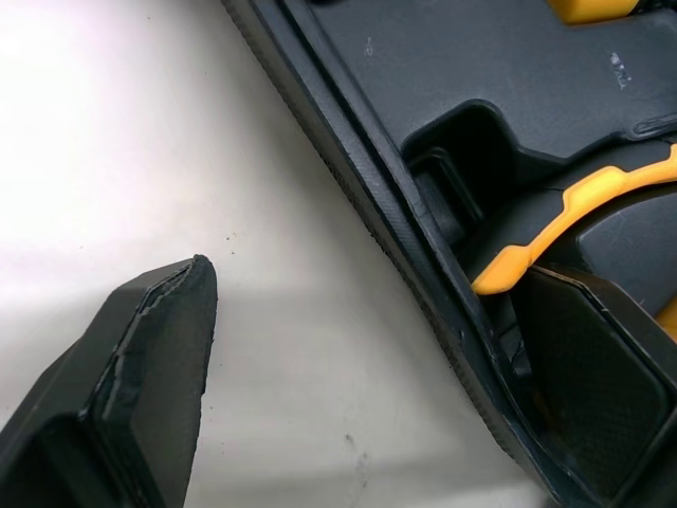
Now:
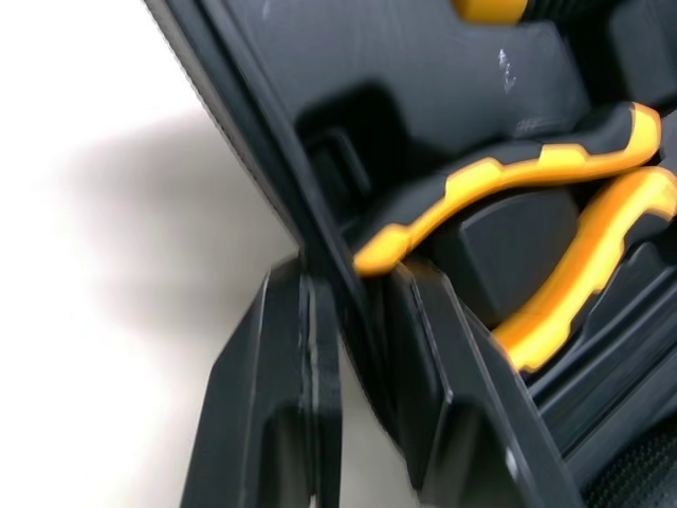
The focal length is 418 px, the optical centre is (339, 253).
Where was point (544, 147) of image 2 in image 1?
moved
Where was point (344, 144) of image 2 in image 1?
moved
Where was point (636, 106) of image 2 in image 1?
out of view
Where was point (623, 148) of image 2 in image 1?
out of view
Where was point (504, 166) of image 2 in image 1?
moved
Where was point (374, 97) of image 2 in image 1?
moved
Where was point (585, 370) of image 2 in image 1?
out of view
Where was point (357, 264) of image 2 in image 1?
moved
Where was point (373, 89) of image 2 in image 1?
moved
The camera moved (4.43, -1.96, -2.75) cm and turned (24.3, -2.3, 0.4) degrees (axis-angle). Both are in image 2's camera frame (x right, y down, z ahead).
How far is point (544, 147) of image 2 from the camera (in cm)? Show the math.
Same point in image 1: it moved, so can't triangulate
Estimated depth ≈ 9.4 cm
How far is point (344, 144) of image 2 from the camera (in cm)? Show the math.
Same point in image 1: it moved, so can't triangulate
Estimated depth ≈ 9.2 cm
